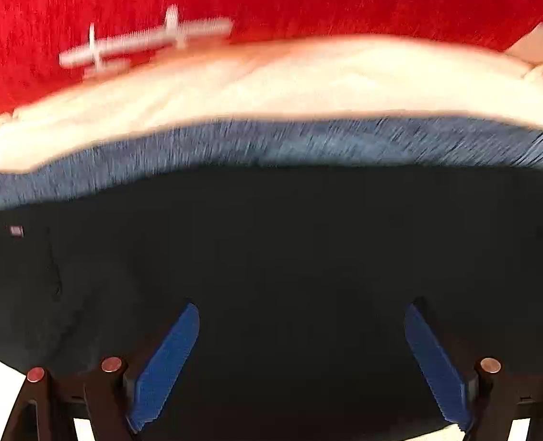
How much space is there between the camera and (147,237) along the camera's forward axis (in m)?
0.202

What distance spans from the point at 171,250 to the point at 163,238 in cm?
1.2

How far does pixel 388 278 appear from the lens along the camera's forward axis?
17.8 cm

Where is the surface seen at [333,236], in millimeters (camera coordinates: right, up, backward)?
(40, -10, -189)

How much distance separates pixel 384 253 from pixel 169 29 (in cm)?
24.1

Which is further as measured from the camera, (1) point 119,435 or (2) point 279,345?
(2) point 279,345

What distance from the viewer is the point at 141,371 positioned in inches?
2.81

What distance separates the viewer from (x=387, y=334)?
0.167 metres

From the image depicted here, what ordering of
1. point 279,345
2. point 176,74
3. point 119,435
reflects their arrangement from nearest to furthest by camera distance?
1. point 119,435
2. point 279,345
3. point 176,74

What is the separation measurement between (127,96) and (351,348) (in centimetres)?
28.2

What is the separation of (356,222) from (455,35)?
18.9 centimetres

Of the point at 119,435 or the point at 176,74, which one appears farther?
the point at 176,74

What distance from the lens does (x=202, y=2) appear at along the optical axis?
175 mm

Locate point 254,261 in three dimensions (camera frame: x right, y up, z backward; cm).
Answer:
(-1.1, -2.6, -19.0)

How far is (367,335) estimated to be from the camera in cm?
16.8

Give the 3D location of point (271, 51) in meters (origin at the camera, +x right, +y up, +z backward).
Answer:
(-0.002, 0.143, -0.221)

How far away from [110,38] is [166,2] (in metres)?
0.066

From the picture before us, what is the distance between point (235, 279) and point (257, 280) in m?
0.014

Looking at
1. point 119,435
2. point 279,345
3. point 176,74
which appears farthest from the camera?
point 176,74

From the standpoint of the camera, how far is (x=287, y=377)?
16.2cm

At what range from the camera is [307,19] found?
19.3 cm

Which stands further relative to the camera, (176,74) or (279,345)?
(176,74)

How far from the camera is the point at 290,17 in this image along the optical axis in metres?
0.192
